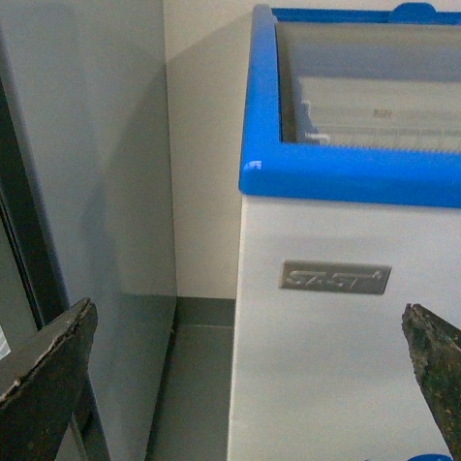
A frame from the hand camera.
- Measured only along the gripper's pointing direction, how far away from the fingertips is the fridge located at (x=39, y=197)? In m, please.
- about 0.187 metres
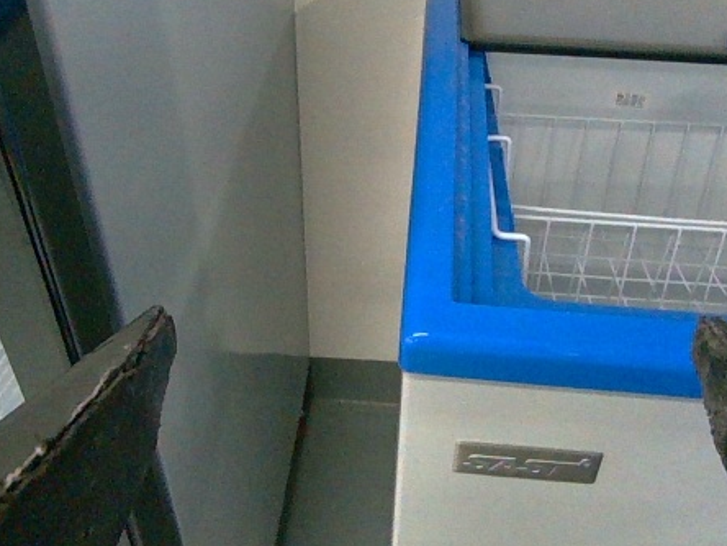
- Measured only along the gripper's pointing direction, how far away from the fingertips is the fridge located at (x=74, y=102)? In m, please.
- about 0.192 metres
